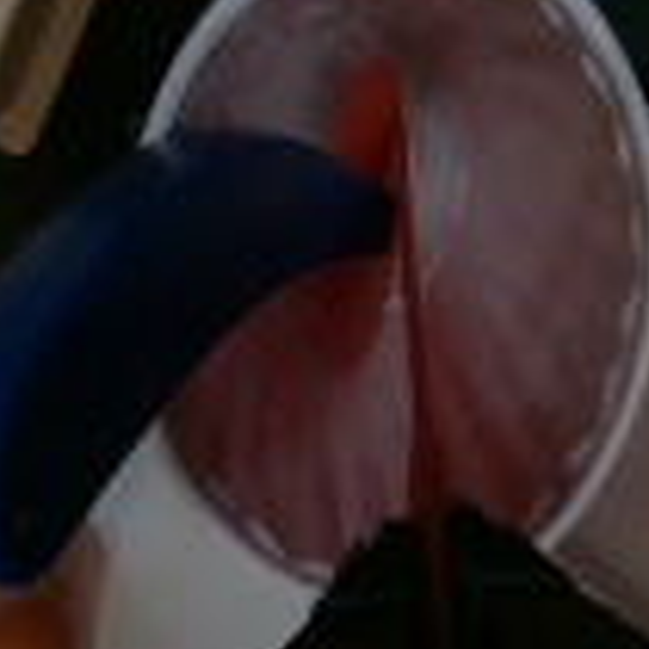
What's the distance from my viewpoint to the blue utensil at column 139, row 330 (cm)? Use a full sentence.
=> In camera coordinates, the blue utensil at column 139, row 330 has a depth of 14.5 cm.
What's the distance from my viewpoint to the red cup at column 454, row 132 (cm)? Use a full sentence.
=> In camera coordinates, the red cup at column 454, row 132 has a depth of 24.5 cm.
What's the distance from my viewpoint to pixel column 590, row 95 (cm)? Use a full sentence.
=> In camera coordinates, pixel column 590, row 95 has a depth of 18.1 cm.
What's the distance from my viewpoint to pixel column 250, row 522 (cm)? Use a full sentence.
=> In camera coordinates, pixel column 250, row 522 has a depth of 18.8 cm.
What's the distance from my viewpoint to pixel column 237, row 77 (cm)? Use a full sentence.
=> In camera coordinates, pixel column 237, row 77 has a depth of 18.3 cm.
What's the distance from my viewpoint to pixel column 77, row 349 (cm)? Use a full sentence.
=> In camera coordinates, pixel column 77, row 349 has a depth of 13.5 cm.
